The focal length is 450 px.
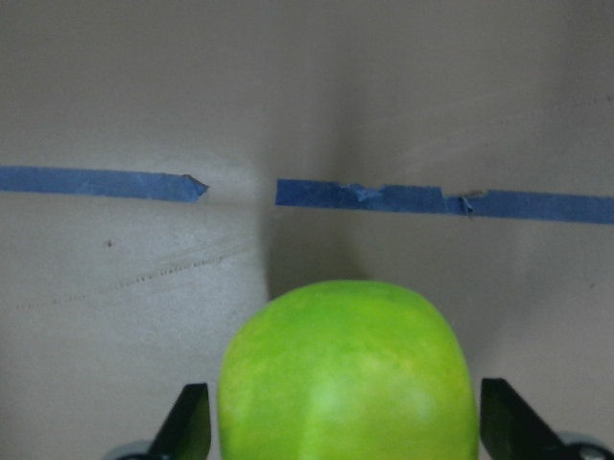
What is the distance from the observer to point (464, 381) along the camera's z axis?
127 mm

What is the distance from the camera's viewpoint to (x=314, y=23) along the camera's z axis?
144mm

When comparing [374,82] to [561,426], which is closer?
[374,82]

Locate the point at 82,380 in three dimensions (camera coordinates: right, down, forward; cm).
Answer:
(-9.8, 6.5, 19.3)

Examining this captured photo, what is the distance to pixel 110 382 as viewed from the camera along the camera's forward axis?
0.630ft

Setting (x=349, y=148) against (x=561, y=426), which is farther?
(x=561, y=426)

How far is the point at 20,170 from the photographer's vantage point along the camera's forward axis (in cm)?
16.6

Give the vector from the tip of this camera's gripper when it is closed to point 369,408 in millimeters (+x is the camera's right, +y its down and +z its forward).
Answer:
(4, -12, -47)

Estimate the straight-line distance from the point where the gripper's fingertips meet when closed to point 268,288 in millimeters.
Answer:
46

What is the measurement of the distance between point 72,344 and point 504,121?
7.45 inches

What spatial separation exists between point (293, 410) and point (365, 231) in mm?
72

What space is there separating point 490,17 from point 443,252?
8.0cm

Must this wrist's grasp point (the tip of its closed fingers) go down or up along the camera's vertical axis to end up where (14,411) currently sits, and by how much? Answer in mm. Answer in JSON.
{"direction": "down", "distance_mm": 25}

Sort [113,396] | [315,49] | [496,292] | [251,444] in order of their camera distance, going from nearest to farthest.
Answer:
[251,444]
[315,49]
[496,292]
[113,396]

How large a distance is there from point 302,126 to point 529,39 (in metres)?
0.077

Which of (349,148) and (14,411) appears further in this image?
(14,411)

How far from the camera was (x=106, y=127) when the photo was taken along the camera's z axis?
6.26 inches

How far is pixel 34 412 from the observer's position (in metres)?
0.200

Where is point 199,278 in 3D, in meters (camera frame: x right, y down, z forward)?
(-0.043, 0.019, 0.174)

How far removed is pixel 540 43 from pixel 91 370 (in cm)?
21.1

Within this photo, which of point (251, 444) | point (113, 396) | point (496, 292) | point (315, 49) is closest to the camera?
point (251, 444)

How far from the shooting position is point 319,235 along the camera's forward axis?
16.6 centimetres

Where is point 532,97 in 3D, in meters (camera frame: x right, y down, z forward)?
(0.074, -0.044, 0.146)

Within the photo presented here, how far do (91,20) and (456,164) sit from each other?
0.435 ft

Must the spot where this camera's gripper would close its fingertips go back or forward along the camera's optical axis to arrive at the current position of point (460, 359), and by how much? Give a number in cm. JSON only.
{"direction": "back", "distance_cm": 2.6}

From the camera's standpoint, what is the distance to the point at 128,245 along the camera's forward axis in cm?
17.2

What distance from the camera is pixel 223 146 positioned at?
0.158m
